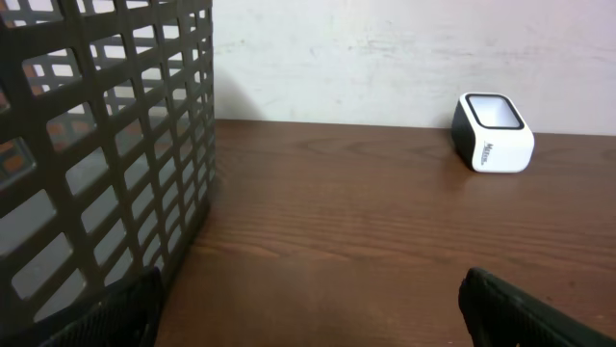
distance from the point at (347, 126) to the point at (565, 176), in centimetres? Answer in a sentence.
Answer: A straight line from the point at (347, 126) to the point at (565, 176) would be 35.8 cm long.
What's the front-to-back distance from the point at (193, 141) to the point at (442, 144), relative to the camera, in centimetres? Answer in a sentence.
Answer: Subtracting the depth of the point at (193, 141) from that of the point at (442, 144) gives 27.3 cm.
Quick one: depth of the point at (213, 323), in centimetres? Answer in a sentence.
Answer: In this image, the depth of the point at (213, 323) is roughly 25.8 cm.
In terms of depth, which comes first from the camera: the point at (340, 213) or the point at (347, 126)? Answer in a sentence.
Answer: Of the point at (340, 213) and the point at (347, 126), the one in front from the camera's view is the point at (340, 213).
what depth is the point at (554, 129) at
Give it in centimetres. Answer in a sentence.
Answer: The distance between the lens and the point at (554, 129) is 60.6 cm.
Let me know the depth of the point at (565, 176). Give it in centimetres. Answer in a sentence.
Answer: The point at (565, 176) appears at a camera distance of 47.0 cm.
